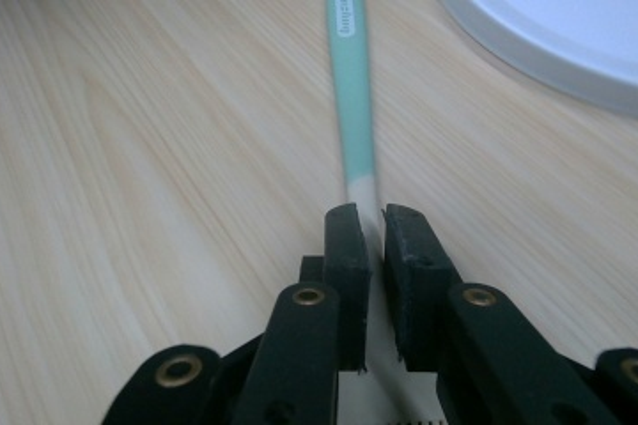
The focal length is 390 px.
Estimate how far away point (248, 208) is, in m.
0.13
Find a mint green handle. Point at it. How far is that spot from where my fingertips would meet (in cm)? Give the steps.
Where the fingertips would meet: pixel (368, 234), depth: about 11.2 cm
Mint green handle: pixel (348, 30), depth: about 15.3 cm
Forward = object depth - fingertip depth = 15.3 - 11.2 = 4.1 cm
Right of the fingertips: about -0.5 cm
Down from the fingertips: about -7.9 cm
Straight-line distance = sqrt(forward^2 + right^2 + down^2) = sqrt(4.1^2 + (-0.5)^2 + (-7.9)^2) = 8.9 cm
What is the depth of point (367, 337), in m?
0.09
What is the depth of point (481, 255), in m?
0.11
